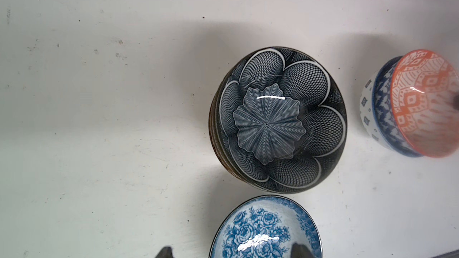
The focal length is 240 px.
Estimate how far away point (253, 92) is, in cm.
23.4
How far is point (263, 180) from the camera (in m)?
0.19
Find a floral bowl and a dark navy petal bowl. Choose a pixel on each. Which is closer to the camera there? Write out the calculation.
Floral bowl: pixel (254, 255), depth ≈ 27.7 cm
Dark navy petal bowl: pixel (279, 121), depth ≈ 24.1 cm
Compare the depths: 24.1 < 27.7
Closer: dark navy petal bowl
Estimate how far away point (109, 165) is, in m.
0.26
